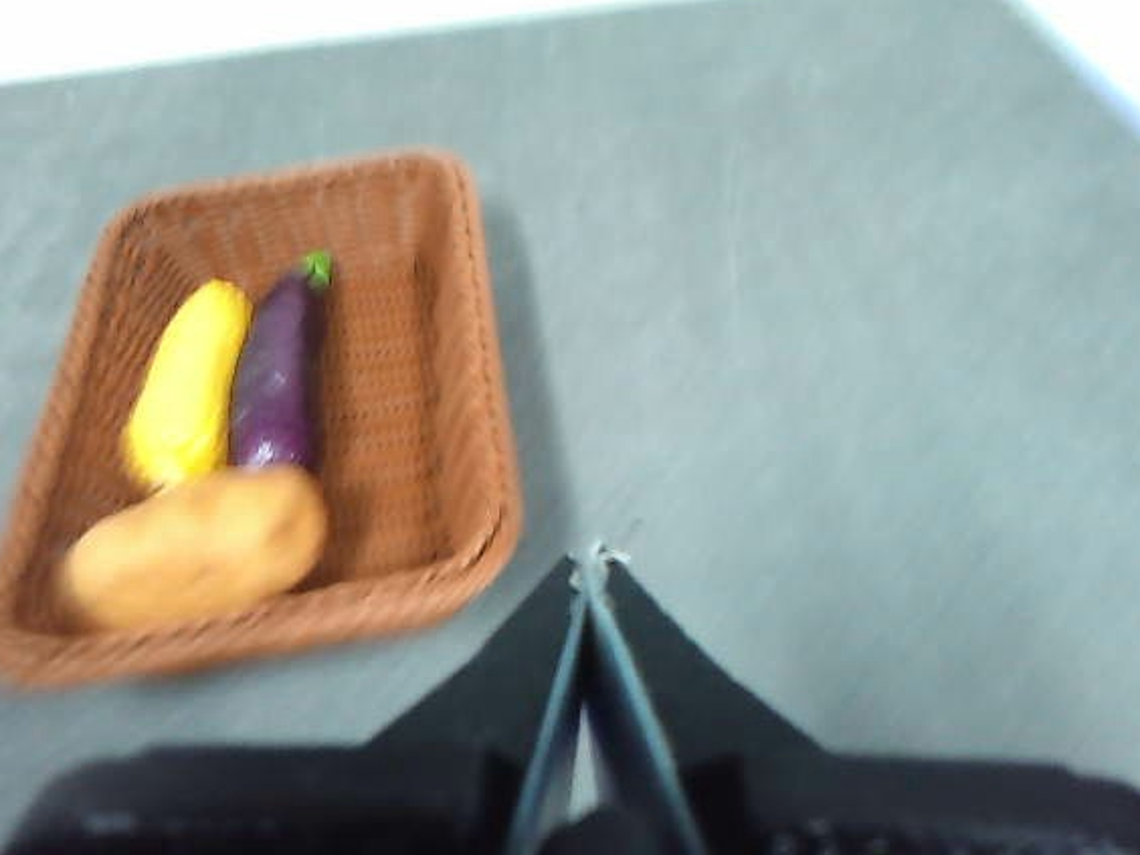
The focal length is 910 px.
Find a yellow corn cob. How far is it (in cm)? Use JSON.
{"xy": [174, 433], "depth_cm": 38.1}
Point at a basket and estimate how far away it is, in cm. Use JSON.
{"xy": [417, 473], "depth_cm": 42.4}
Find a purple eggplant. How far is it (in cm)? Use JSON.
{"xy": [273, 391], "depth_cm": 39.7}
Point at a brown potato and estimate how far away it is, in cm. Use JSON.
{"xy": [229, 538], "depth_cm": 32.8}
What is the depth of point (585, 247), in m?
0.540
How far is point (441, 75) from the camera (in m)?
0.685
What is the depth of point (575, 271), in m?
0.526
